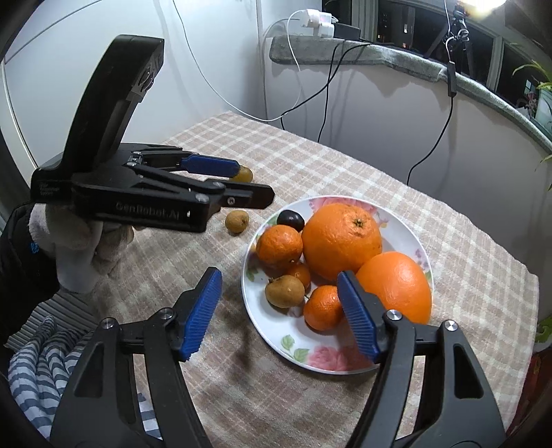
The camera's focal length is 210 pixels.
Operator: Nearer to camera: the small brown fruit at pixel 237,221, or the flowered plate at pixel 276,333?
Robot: the flowered plate
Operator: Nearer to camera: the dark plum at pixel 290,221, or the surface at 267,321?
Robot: the surface at 267,321
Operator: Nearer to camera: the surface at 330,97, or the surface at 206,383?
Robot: the surface at 206,383
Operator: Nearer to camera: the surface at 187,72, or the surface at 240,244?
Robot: the surface at 240,244
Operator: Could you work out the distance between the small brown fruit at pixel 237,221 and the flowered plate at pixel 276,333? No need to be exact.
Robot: approx. 5in
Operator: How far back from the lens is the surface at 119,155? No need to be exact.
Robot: approx. 4in
